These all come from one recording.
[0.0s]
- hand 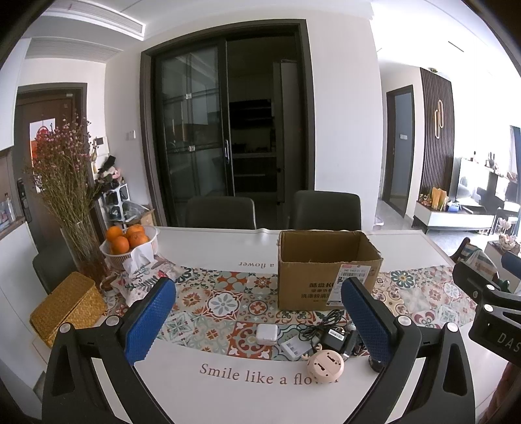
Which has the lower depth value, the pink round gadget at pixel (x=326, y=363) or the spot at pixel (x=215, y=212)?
That's the pink round gadget at pixel (x=326, y=363).

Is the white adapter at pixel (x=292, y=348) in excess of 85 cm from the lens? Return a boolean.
false

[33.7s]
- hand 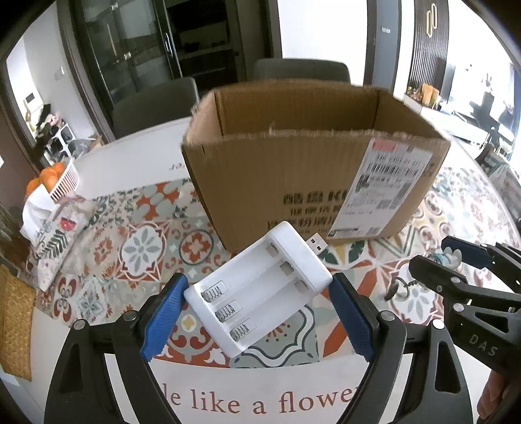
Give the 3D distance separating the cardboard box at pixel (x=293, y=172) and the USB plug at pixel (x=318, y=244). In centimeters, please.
That's roughly 5 cm.

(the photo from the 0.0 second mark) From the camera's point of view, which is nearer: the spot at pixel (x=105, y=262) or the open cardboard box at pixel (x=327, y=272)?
Looks like the open cardboard box at pixel (x=327, y=272).

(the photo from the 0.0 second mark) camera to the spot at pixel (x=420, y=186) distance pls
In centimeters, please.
Maybe 212 cm.

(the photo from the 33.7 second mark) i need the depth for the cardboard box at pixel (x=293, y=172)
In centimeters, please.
The depth is 14 cm.

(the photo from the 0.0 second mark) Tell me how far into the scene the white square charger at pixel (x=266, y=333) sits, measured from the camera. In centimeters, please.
Maybe 38 cm.

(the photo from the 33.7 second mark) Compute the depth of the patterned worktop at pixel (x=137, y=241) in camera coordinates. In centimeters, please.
27 cm from the camera.

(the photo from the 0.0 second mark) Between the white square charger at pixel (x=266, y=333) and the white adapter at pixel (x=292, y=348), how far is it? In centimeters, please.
Best guess: 7 cm.

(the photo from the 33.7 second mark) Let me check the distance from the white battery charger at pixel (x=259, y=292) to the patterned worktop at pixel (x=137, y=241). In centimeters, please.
Approximately 25 cm.

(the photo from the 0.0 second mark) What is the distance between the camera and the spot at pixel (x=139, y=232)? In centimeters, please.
65 cm, roughly.

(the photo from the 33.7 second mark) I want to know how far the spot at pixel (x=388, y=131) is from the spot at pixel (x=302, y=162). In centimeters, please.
Straight line: 18 cm.

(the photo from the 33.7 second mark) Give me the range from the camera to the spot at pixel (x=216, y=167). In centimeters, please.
About 14 cm.

